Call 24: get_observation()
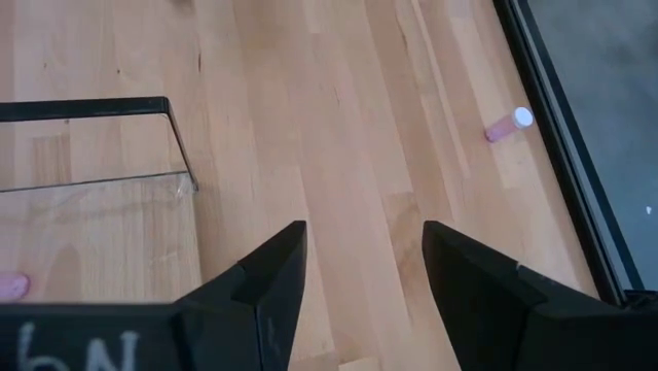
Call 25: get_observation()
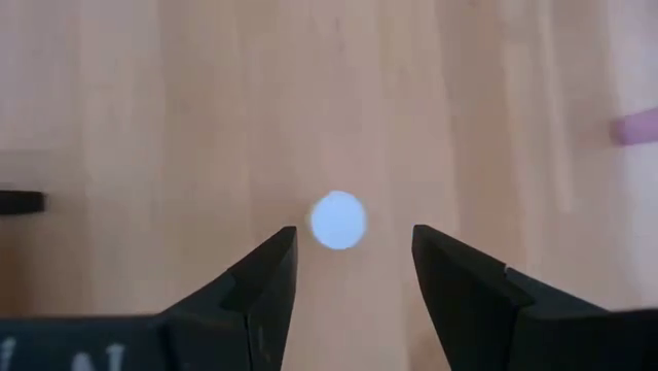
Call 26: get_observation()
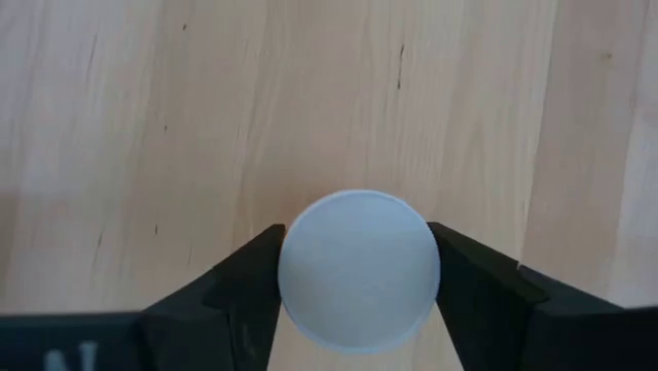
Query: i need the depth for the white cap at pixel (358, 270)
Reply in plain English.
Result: It's roughly 9.2 cm from the lens.
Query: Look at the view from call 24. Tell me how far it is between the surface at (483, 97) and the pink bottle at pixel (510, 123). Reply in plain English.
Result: Around 8.1 cm.
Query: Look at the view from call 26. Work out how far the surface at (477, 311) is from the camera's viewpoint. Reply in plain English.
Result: The camera is 8.0 cm from the surface at (477, 311).
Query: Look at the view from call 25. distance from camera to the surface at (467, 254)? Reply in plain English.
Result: It's roughly 8.4 cm from the lens.
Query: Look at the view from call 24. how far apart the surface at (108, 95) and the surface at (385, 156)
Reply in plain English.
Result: Roughly 33.0 cm in a straight line.
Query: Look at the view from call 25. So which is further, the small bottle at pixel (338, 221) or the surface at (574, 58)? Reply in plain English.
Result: It would be the surface at (574, 58).
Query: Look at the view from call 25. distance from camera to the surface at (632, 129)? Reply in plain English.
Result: The depth is 24.6 cm.
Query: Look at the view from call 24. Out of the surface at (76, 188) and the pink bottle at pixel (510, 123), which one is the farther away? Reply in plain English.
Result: Probably the pink bottle at pixel (510, 123).
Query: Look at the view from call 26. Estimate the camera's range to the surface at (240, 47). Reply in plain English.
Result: 15.7 cm from the camera.
